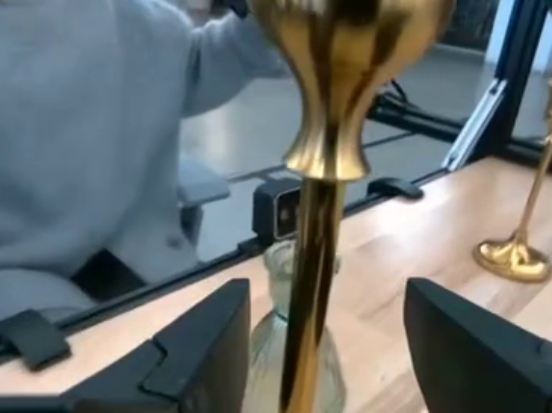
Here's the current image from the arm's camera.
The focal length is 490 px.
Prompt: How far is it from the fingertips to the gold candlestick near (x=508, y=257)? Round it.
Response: 37 cm.

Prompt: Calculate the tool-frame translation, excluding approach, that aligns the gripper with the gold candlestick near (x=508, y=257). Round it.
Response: Right 19 cm, down 13 cm.

